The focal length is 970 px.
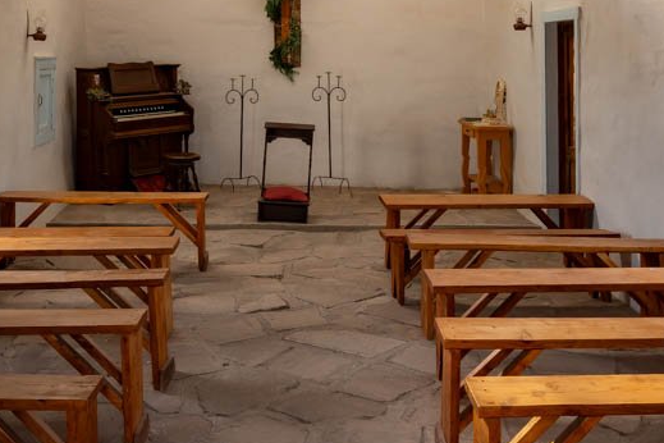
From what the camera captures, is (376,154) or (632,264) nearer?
(632,264)

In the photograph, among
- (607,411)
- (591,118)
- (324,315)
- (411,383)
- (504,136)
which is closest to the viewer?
(607,411)

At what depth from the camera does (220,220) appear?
28.0 ft

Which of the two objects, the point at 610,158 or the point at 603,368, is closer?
the point at 603,368

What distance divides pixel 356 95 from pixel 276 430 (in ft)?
22.5

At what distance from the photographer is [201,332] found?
5.45m

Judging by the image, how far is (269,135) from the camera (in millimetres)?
9232

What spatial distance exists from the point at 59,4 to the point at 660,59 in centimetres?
569

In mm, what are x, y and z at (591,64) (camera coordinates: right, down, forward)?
(1813, -1100, 6800)

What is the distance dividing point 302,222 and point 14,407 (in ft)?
18.5

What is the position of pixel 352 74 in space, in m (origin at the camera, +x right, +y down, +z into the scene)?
(0.22, -1.60, 10.52)

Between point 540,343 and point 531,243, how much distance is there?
2.04 meters

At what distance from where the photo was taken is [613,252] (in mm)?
5761

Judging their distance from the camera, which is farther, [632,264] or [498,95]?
[498,95]

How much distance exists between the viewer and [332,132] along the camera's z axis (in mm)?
10593

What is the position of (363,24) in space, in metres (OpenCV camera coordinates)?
(0.35, -2.14, 10.46)

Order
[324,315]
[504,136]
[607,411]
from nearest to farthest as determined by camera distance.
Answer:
[607,411], [324,315], [504,136]

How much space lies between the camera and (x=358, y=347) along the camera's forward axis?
5.23 meters

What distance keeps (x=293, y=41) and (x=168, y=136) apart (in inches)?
69.6

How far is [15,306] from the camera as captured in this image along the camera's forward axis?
5.86 metres

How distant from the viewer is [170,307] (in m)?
5.33

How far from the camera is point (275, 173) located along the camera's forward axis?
10.7m

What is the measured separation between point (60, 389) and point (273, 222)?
5.52 metres
